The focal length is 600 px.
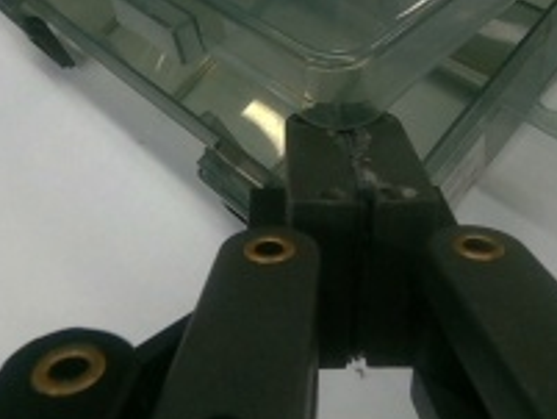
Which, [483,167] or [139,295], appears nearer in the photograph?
[483,167]

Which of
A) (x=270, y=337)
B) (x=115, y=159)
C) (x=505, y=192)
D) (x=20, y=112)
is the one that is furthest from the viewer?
(x=20, y=112)

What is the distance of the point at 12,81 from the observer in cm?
23.3

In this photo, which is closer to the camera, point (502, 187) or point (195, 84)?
point (502, 187)

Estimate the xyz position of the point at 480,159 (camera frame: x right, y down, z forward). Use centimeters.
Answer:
(5.0, -1.2, 14.8)

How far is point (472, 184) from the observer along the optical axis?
0.521 feet

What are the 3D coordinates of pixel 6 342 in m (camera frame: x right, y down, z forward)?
(-0.083, 0.040, 0.189)

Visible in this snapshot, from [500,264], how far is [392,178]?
0.81 inches

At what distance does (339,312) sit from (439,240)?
18 millimetres

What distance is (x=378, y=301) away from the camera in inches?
3.36

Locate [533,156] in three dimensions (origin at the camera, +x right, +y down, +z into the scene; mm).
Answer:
(67, -14, 157)

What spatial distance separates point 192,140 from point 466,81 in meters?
0.087

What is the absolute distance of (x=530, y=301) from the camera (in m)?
0.067

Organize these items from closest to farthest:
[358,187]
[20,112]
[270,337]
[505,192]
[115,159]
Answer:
1. [270,337]
2. [358,187]
3. [505,192]
4. [115,159]
5. [20,112]

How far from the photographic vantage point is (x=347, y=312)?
0.088m

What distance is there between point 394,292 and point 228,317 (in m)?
0.029

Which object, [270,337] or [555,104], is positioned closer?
[270,337]

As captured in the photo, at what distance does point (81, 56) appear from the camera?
0.226m

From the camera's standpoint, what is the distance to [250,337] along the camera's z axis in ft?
0.207

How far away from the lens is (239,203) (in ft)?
0.475

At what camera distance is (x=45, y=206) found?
0.669 feet

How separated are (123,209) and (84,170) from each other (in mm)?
24

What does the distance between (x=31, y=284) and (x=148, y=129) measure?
62 millimetres
